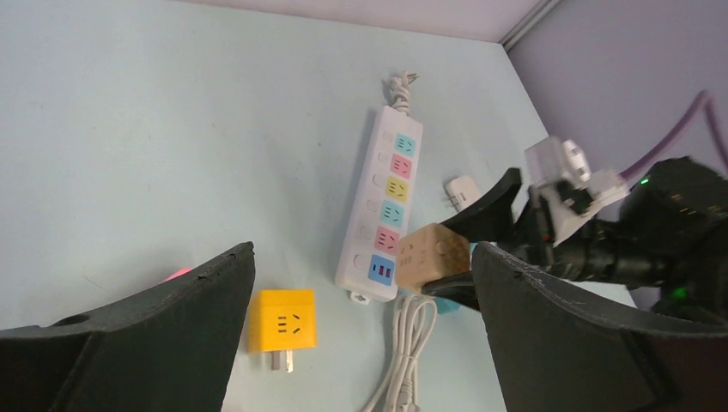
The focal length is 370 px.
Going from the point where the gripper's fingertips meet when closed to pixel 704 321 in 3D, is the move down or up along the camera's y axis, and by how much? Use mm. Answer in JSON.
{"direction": "down", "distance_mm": 70}

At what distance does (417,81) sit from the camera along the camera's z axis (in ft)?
2.296

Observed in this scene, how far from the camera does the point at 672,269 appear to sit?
1.004ft

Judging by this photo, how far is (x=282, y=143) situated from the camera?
0.514 meters

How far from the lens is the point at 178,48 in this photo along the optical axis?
1.625 feet

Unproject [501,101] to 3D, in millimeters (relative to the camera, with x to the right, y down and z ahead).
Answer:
(296, -229, 806)

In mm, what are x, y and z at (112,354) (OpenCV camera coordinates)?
(-46, 27, 65)

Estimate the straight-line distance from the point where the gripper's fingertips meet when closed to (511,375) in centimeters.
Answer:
6.8

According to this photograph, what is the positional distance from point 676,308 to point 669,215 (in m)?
0.089

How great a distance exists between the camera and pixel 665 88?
687mm

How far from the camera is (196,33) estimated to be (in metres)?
0.518

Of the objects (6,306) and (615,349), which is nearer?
(615,349)

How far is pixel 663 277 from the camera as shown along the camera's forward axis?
0.310 metres

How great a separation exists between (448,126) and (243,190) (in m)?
0.405

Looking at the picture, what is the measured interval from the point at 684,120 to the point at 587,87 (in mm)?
193

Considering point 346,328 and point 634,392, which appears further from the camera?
point 346,328

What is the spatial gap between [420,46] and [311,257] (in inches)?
20.09

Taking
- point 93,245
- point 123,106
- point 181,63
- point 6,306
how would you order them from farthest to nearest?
point 181,63
point 123,106
point 93,245
point 6,306

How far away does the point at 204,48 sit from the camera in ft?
1.689

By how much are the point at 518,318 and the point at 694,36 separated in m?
0.828

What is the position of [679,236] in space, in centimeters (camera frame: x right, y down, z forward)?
(23.7, 2.3, 27.7)

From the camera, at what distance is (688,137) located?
0.671 m

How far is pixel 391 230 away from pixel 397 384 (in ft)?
0.623

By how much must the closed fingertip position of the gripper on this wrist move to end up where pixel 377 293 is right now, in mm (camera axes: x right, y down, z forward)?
(15, 90, 311)

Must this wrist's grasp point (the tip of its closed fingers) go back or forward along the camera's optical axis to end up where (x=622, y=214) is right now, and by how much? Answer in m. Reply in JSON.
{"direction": "forward", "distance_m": 0.154}

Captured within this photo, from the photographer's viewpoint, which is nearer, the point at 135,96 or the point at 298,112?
the point at 135,96

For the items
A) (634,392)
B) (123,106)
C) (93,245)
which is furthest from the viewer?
(123,106)
